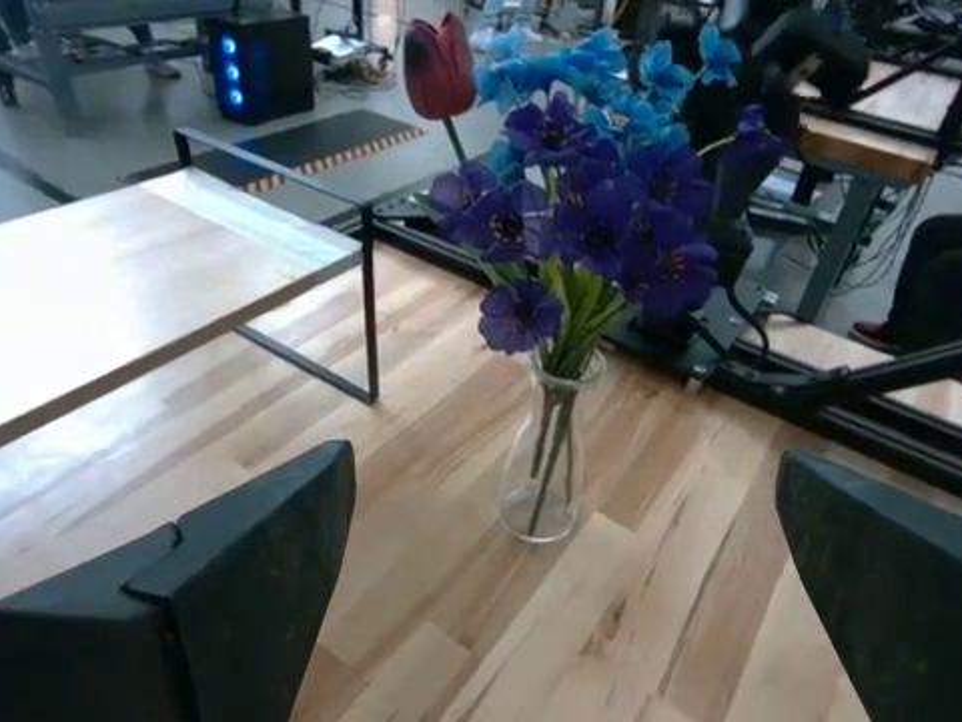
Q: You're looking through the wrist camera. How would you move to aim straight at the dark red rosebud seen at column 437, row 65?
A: 0.048 m to the left, 0.085 m up.
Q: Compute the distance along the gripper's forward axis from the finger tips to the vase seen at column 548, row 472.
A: 0.294 m.
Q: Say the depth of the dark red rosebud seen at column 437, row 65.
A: 0.309 m.
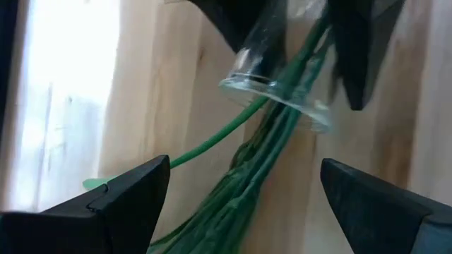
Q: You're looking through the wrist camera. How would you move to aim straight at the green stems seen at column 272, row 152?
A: 0.009 m to the right, 0.012 m up.
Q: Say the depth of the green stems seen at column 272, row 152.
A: 0.098 m.
